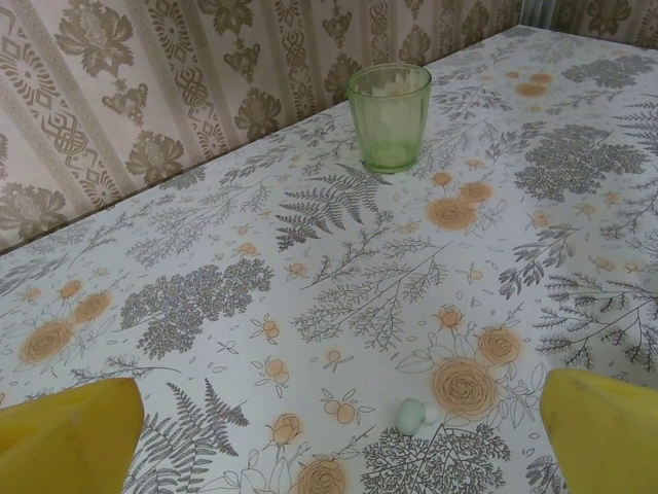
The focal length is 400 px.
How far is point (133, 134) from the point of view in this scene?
1.474ft

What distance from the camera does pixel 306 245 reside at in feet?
1.217

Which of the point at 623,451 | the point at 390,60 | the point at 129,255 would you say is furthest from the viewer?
the point at 390,60

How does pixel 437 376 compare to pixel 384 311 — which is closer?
pixel 437 376

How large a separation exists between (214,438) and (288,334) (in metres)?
0.086

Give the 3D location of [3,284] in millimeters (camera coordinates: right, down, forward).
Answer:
(-318, 36, 383)

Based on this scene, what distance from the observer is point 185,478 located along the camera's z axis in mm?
239

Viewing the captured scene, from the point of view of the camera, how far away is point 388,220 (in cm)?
38.2

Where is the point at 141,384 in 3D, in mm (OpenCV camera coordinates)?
(-139, 99, 288)

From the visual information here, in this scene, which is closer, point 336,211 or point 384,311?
point 384,311

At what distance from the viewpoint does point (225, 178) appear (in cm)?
46.9

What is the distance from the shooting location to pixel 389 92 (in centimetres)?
43.3

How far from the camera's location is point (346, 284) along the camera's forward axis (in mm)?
332

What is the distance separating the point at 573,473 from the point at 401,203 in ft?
1.075

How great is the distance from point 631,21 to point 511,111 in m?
0.338

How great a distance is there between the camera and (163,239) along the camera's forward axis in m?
0.404

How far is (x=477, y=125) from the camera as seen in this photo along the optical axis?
1.598 feet

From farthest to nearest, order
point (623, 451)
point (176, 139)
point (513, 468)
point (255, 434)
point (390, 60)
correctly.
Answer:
point (390, 60), point (176, 139), point (255, 434), point (513, 468), point (623, 451)

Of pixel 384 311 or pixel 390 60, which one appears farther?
pixel 390 60

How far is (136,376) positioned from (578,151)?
471mm

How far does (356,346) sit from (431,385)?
58 mm

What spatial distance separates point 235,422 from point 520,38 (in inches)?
28.60

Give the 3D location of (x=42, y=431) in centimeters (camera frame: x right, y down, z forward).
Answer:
(-4.8, 3.1, 6.6)
